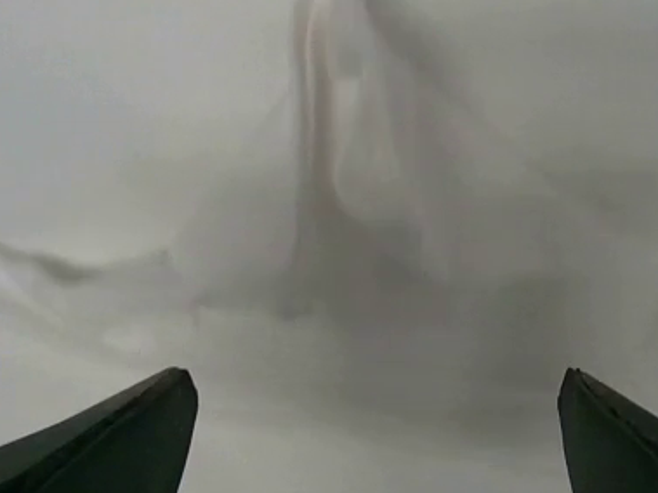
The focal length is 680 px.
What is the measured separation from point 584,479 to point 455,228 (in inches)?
4.02

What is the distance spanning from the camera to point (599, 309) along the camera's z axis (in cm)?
21.4

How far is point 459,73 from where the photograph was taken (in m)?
0.19

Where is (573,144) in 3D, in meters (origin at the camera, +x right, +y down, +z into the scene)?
(0.072, -0.030, 0.197)

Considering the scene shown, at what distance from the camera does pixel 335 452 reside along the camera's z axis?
249mm

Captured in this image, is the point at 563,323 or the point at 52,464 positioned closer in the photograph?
the point at 52,464

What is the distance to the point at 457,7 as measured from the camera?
0.618ft

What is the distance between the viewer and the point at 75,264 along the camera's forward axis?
0.766 ft

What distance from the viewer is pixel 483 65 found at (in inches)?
7.59

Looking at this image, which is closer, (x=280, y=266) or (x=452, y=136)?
(x=452, y=136)

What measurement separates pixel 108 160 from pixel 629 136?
15.6cm

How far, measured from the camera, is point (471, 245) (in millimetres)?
212

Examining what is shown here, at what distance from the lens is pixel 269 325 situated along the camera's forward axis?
0.762 ft

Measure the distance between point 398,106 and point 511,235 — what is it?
52mm

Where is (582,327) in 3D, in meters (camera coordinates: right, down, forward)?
(0.084, 0.027, 0.217)

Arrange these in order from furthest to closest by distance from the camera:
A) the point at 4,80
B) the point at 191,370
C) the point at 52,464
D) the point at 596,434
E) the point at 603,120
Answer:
the point at 191,370 > the point at 4,80 > the point at 603,120 > the point at 596,434 > the point at 52,464

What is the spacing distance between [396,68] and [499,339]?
0.09 m

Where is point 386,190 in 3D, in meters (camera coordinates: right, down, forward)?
(0.018, -0.017, 0.209)

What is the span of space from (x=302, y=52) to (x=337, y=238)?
0.06 m

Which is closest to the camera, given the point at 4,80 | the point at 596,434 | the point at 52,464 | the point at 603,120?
the point at 52,464

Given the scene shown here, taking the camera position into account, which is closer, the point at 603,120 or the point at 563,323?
the point at 603,120

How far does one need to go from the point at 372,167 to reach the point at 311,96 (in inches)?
1.06

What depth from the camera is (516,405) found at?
0.23 meters
